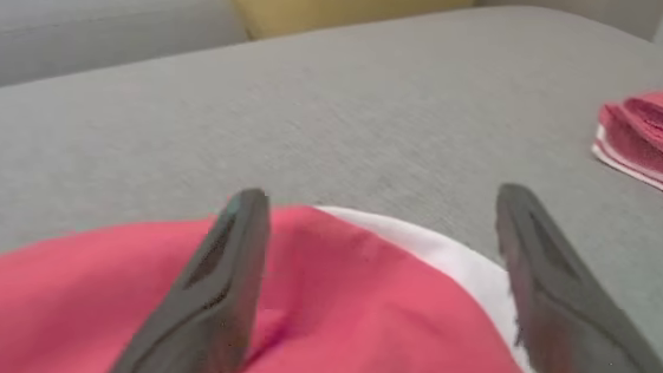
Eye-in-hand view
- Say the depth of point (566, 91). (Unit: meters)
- 0.390 meters, roughly.
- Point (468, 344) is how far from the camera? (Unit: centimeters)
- Estimated at 13.8 centimeters.
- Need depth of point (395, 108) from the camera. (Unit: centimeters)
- It's about 33.5 centimeters away.
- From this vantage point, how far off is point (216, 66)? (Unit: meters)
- The depth is 0.367 meters.
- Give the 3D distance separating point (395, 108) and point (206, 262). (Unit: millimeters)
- 258 millimeters or so.
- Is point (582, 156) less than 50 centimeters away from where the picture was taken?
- yep
